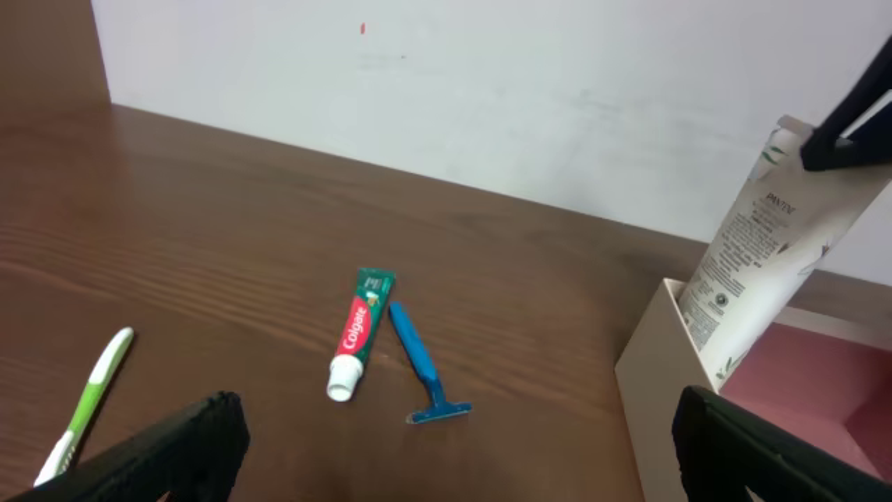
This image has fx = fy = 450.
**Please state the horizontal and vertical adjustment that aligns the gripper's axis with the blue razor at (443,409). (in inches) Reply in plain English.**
The alignment correction needed for the blue razor at (443,409) in the gripper's own frame is 0.1 in left and 5.8 in down.

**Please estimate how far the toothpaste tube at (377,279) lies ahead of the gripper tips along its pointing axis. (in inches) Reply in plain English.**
Along the gripper's pointing direction, the toothpaste tube at (377,279) lies ahead of the fingertips by 10.5 in.

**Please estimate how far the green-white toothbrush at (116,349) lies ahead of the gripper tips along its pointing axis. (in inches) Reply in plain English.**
Along the gripper's pointing direction, the green-white toothbrush at (116,349) lies ahead of the fingertips by 6.1 in.

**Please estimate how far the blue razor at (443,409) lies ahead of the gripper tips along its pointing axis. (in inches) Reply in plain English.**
Along the gripper's pointing direction, the blue razor at (443,409) lies ahead of the fingertips by 5.8 in.

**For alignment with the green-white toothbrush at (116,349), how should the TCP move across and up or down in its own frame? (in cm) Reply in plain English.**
In the tool frame, pointing the fingers straight at the green-white toothbrush at (116,349) calls for a shift of 21.0 cm left and 10.6 cm down.

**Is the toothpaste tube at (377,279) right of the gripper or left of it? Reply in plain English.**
From the hand's current position, the toothpaste tube at (377,279) is to the left.

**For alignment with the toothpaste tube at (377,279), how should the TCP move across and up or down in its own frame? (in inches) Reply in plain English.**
In the end effector's frame, pointing the fingers straight at the toothpaste tube at (377,279) calls for a shift of 2.5 in left and 4.7 in down.

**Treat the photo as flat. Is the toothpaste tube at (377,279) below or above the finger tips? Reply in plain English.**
The toothpaste tube at (377,279) appears above the finger tips in the photo.

